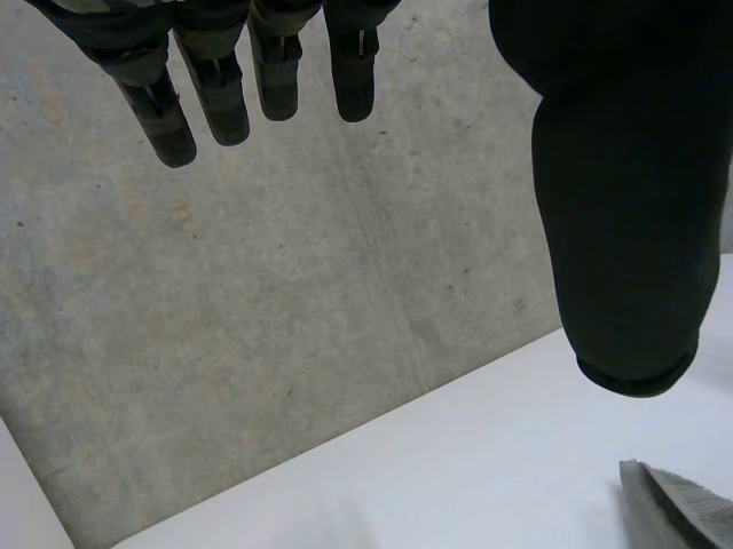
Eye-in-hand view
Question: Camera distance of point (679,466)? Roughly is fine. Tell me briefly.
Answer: About 46cm.

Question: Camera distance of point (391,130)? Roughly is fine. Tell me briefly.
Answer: About 70cm.

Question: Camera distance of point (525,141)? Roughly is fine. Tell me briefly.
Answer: About 76cm.

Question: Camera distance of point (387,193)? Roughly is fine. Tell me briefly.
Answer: About 71cm.

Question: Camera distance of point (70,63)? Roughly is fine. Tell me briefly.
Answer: About 57cm.

